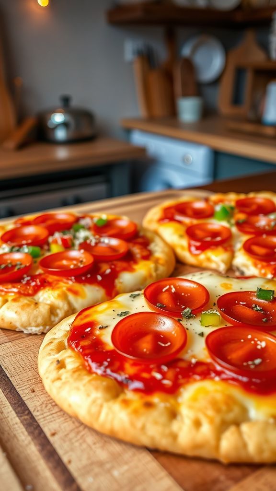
camera to the white plate near (205, 57) distance pls approx. 3.17 m
camera to the metal pot near (66, 123) distance pls approx. 2.62 m
camera to pixel (233, 354) distance pls approx. 1.44 m
camera to pixel (63, 5) distance pls approx. 2.70 m
